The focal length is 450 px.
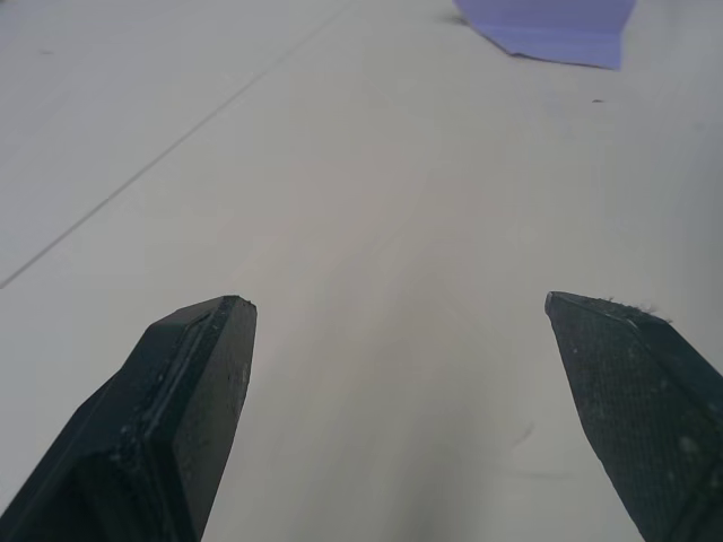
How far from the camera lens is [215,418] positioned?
7.2cm

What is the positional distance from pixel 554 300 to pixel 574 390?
2.0 cm

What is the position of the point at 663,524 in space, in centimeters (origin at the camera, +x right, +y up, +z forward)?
(4.5, -3.8, 6.5)

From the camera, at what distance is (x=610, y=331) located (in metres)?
0.076

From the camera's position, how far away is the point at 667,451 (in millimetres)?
63

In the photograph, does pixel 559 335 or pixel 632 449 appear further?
pixel 559 335

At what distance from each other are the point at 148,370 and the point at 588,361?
0.251 feet

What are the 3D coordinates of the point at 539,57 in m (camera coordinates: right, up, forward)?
(0.143, 0.171, 0.353)

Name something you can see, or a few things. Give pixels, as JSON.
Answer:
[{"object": "paper airplane", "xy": [547, 24]}]

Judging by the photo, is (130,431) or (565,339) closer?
(130,431)

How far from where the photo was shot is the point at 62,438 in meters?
0.057

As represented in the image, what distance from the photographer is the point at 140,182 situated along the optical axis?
0.289 meters

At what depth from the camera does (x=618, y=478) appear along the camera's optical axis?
0.247 feet

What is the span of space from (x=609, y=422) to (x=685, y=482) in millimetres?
17

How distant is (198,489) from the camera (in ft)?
0.213

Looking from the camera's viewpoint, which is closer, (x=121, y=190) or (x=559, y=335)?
(x=559, y=335)

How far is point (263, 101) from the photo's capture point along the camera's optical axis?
34.1 centimetres

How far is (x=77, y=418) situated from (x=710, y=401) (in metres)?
0.085
